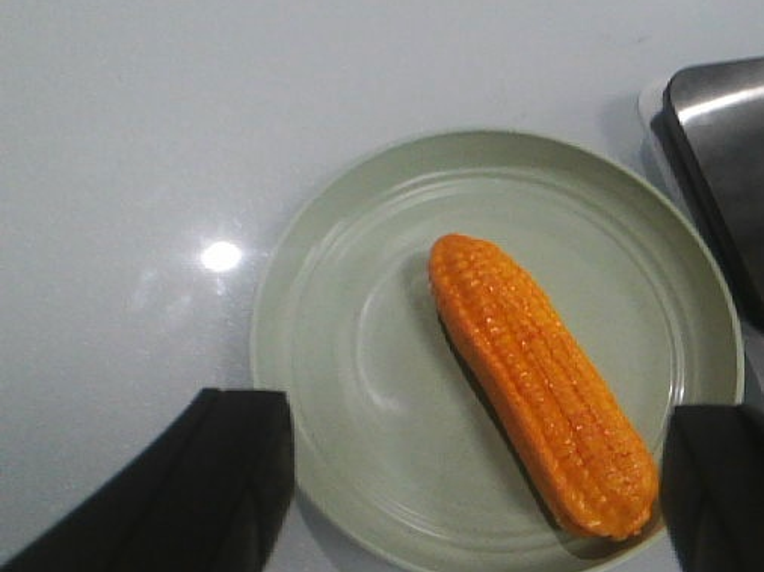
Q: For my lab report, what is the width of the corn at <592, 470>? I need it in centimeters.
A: about 4.0 centimeters
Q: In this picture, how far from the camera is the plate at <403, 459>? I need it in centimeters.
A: about 28.9 centimeters
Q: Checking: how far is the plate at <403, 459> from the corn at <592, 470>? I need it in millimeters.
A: about 76 millimeters
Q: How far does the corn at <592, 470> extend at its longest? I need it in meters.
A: about 0.134 meters
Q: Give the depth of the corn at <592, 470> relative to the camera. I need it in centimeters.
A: about 25.9 centimeters
